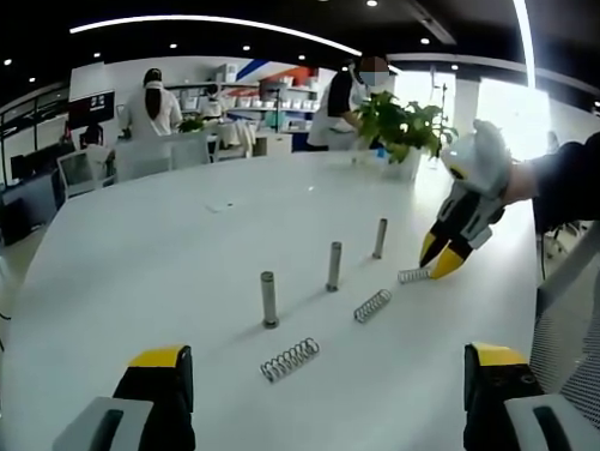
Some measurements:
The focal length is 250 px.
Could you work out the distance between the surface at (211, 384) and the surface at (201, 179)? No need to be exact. About 76 cm
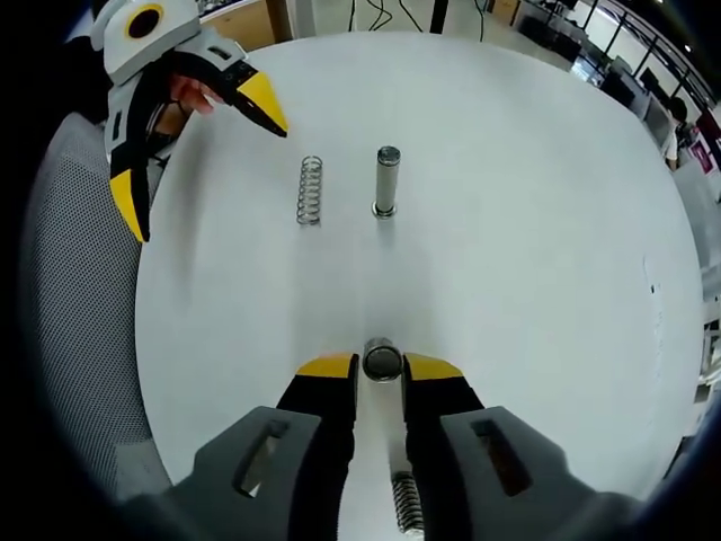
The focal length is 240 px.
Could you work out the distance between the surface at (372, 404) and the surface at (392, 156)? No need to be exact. About 14 cm
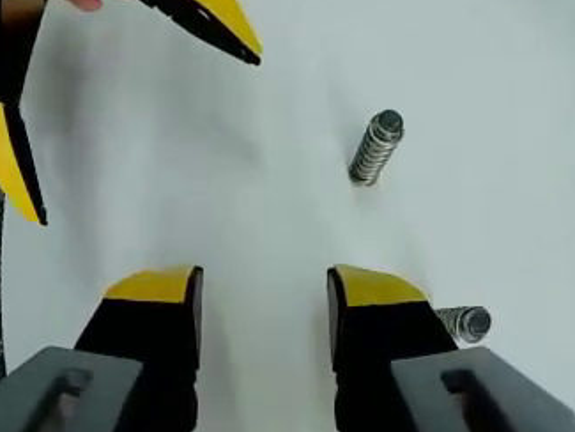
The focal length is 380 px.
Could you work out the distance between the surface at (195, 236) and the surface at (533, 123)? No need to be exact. About 25 cm
